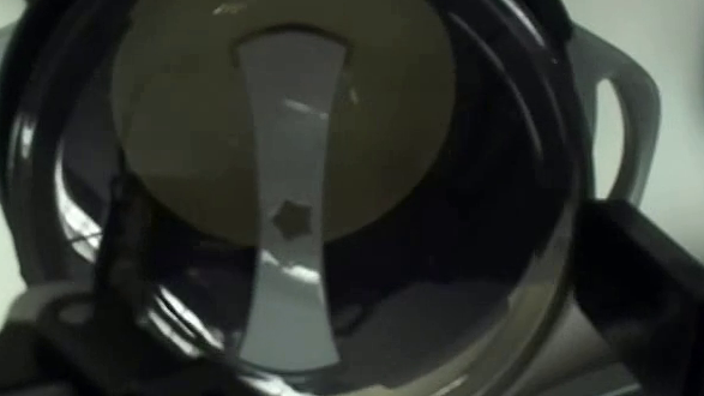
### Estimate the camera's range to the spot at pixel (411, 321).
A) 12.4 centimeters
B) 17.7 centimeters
B) 17.7 centimeters

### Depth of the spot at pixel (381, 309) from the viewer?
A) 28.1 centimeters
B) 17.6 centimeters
B) 17.6 centimeters

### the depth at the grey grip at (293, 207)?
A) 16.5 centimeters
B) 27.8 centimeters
A) 16.5 centimeters

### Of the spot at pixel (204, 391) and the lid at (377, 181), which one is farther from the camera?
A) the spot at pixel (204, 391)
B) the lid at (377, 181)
B) the lid at (377, 181)

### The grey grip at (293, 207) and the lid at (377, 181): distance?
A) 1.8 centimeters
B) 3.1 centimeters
A) 1.8 centimeters

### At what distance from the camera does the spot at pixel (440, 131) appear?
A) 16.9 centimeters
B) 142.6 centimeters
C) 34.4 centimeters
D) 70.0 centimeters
A) 16.9 centimeters

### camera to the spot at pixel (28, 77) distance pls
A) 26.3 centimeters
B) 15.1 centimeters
B) 15.1 centimeters

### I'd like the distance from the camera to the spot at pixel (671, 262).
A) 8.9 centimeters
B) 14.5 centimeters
B) 14.5 centimeters

